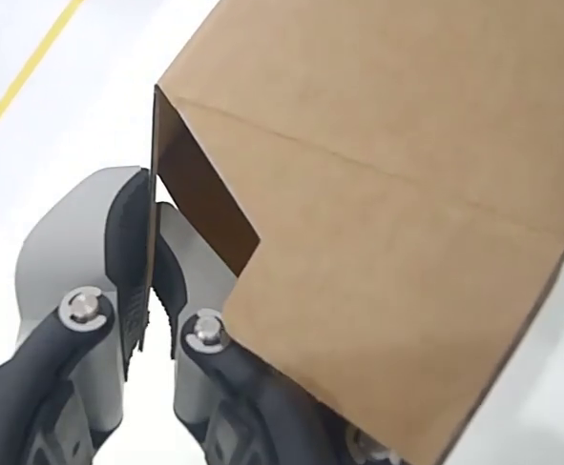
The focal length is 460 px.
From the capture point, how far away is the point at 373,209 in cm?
8.1

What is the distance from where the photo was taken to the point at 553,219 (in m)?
0.078

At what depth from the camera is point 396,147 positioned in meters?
0.083

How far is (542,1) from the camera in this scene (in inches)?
3.53

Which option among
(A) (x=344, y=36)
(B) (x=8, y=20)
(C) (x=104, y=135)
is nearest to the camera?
(A) (x=344, y=36)

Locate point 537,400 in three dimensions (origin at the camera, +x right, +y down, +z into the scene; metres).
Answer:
(0.117, 0.079, 0.250)

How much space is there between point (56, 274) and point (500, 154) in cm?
8.1

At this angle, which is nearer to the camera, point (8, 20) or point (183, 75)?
point (183, 75)

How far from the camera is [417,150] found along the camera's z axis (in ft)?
0.272

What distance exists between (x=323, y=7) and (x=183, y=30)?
14.87 inches

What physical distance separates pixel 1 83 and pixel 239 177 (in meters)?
2.314

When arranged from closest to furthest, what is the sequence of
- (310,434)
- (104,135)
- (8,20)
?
(310,434)
(104,135)
(8,20)

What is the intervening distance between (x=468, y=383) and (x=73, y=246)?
7.4 cm

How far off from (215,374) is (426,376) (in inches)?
1.23

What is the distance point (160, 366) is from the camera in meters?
0.337

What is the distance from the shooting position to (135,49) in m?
0.448

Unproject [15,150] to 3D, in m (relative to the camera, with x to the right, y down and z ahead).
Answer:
(-1.078, -0.342, 1.676)

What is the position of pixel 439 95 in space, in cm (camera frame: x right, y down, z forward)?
(2.6, -2.3, 8.6)

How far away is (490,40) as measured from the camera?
88mm

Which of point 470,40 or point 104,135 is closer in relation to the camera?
point 470,40

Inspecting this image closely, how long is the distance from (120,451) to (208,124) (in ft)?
1.041

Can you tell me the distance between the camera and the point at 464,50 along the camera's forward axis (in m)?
0.088

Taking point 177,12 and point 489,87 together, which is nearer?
point 489,87
